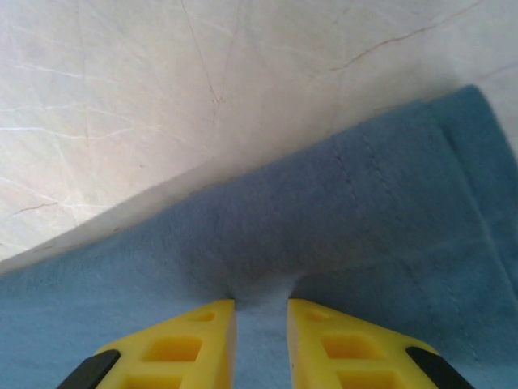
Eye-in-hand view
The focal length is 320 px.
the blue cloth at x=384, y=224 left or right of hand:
right
